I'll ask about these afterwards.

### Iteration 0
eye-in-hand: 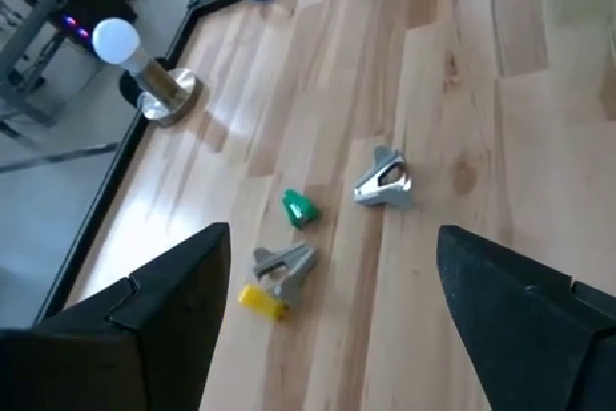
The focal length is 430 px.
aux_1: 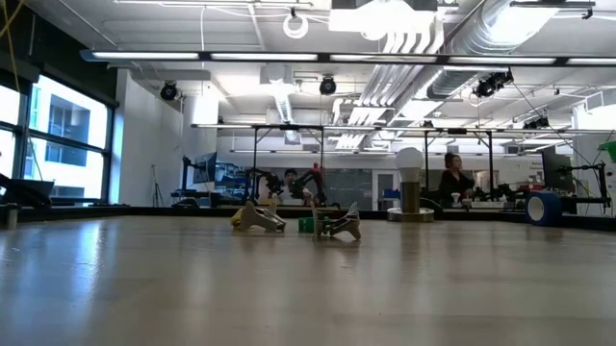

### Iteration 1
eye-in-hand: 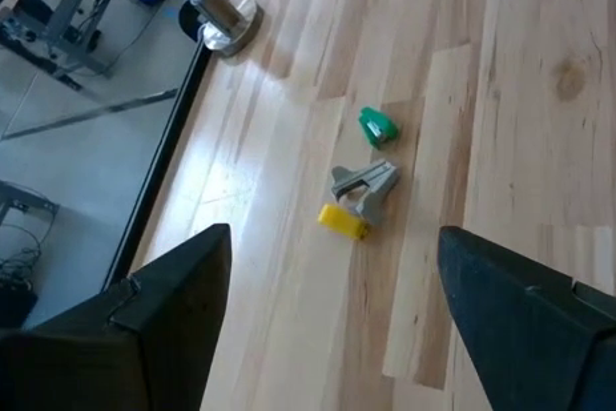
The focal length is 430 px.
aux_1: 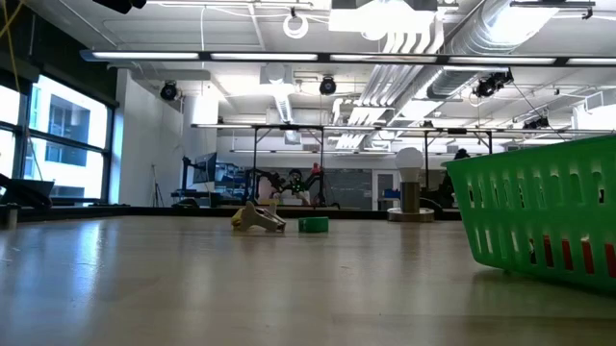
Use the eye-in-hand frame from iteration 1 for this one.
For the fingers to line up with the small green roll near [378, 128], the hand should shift 6.4 cm right.
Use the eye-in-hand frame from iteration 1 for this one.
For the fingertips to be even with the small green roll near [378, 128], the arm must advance 27.3 cm.
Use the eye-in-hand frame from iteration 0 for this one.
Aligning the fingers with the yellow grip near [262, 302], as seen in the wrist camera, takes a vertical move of 16.7 cm down.
